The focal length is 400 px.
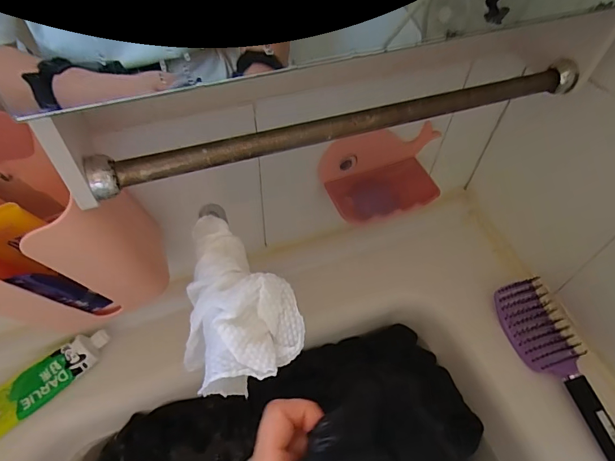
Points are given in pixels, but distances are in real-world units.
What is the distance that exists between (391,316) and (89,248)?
0.41m

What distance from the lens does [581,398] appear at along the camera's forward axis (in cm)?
46.6

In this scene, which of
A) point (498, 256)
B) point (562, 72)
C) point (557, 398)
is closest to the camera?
point (562, 72)

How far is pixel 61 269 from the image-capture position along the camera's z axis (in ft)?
1.06

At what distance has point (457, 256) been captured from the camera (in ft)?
2.02

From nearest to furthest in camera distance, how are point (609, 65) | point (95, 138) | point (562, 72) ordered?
point (95, 138)
point (562, 72)
point (609, 65)

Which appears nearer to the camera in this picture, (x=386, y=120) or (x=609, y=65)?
(x=386, y=120)

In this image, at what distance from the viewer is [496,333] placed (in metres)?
0.54

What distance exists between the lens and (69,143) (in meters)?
0.31

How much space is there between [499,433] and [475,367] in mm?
79

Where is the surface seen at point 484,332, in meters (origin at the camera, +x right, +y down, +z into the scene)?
(0.241, 0.138, 0.543)

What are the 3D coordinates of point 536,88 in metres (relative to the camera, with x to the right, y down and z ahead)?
(0.216, -0.134, 0.376)

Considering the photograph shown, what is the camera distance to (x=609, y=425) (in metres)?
0.44

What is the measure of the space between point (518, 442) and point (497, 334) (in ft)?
0.42

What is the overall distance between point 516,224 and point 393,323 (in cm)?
23.0

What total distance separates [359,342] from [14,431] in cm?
40.7

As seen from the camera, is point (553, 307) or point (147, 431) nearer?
point (147, 431)

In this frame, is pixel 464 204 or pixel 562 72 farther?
pixel 464 204

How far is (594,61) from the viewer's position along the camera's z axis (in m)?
0.37

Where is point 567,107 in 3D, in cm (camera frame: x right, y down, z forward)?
(30.8, -14.6, 47.3)

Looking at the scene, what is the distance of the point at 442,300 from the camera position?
0.59 metres

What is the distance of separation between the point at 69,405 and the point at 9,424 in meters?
0.06

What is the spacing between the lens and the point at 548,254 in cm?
54.4
